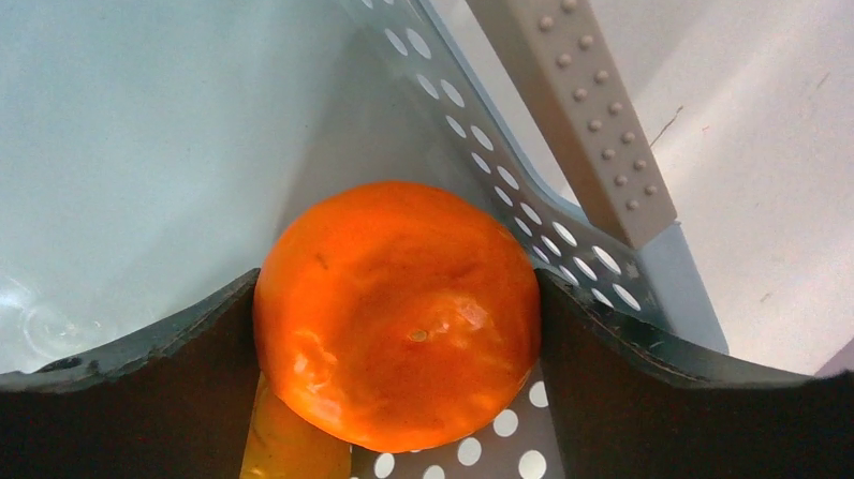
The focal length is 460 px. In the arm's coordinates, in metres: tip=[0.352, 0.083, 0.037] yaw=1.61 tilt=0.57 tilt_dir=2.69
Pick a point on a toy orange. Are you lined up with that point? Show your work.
Toy orange: at (399, 308)
Spot straight below the gripper: (401, 276)
Offset right in the picture ≈ -0.011 m
Offset up in the picture ≈ 0.014 m (measured in the arm's xy plane; from this camera angle, the point appears below the landing spot)
Picture right, in the arm's axes = (cos(yaw), sin(yaw)) = (cos(1.61), sin(1.61)) = (-0.039, 0.999)
Picture up, in the arm's axes = (-sin(yaw), cos(yaw)) = (-0.999, -0.039)
Move = offset right × picture right + offset up × picture up = -0.011 × (-0.039, 0.999) + 0.014 × (-0.999, -0.039) = (-0.014, -0.012) m
Target = tip + move = (0.352, 0.083) + (-0.014, -0.012) = (0.338, 0.071) m
Distance to move = √((-0.014)² + (-0.012)²) = 0.018 m
Lined up (within 0.02 m)? 0.018 < 0.02, so yes
